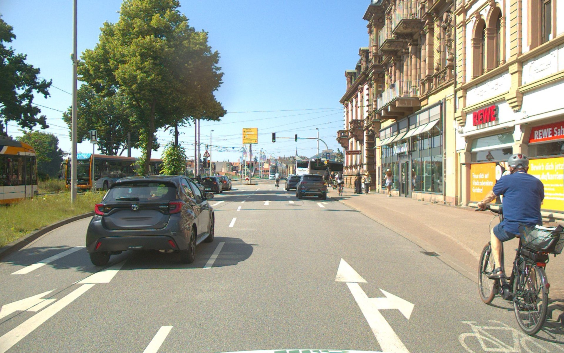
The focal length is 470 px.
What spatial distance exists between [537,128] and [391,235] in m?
6.87

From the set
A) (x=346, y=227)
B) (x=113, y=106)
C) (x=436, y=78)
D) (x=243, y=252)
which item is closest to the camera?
(x=243, y=252)

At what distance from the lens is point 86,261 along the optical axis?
8843mm

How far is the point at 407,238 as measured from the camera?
38.4ft

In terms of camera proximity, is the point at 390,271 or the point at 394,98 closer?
the point at 390,271

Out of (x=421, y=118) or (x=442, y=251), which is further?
(x=421, y=118)

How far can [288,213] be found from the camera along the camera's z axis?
18.3 m

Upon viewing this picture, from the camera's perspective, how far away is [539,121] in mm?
14937

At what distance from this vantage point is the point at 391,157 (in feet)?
109

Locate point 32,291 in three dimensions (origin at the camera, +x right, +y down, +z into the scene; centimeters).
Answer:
(-343, 152, 640)

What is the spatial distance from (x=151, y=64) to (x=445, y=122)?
16.3 metres

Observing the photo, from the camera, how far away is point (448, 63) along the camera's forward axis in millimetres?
22860

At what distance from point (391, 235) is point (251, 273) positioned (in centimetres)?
611

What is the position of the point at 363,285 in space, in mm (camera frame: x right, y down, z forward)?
(1078, 1488, 6641)

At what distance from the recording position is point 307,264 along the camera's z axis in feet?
26.5

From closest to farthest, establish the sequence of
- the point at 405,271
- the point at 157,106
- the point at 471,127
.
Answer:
the point at 405,271 → the point at 471,127 → the point at 157,106

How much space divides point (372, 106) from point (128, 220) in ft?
111

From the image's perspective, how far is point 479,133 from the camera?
19252 mm

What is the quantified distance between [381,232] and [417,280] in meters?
5.88

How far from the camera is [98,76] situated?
2756cm

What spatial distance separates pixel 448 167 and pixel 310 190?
9.32m

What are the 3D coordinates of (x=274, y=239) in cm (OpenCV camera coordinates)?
(-29, 146, 1100)

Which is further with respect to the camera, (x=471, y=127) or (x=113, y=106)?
(x=113, y=106)
